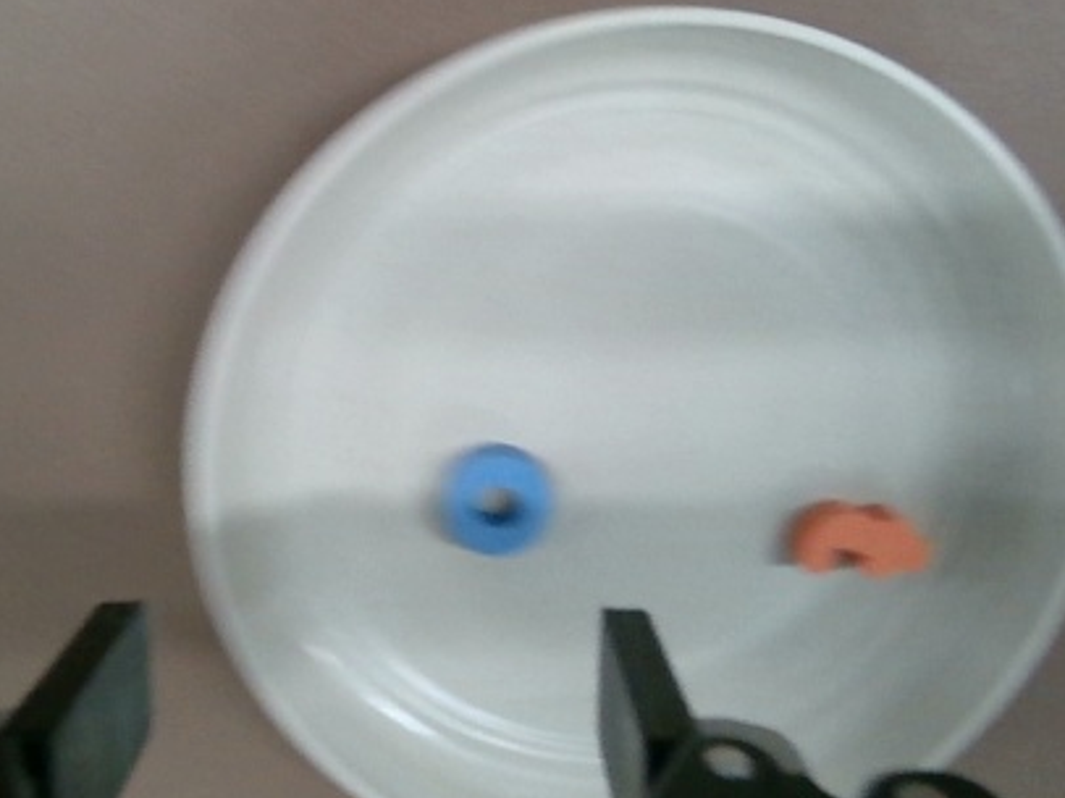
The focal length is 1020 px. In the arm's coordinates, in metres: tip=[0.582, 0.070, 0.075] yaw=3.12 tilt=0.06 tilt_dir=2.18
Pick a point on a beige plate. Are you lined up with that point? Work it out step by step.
Beige plate: pixel (704, 177)
Spot straight below the gripper: (387, 491)
Error right in the picture ~ 0.072 m
Error up in the picture ~ 0.071 m
Picture right, in the arm's axes = (cos(yaw), sin(yaw)) = (cos(3.12), sin(3.12)) = (-1.000, 0.022)
Picture up, in the arm's axes = (-sin(yaw), cos(yaw)) = (-0.022, -1.000)
Move = error right * picture right + error up * picture up = 0.072 * (-1.000, 0.022) + 0.071 * (-0.022, -1.000) = (-0.074, -0.069) m
Target = tip + move = (0.582, 0.070) + (-0.074, -0.069) = (0.508, 0.001) m
Length of the move = sqrt((-0.074)**2 + (-0.069)**2) = 0.101 m
Lined up (within 0.02 m)? 0.101 >= 0.02, so no
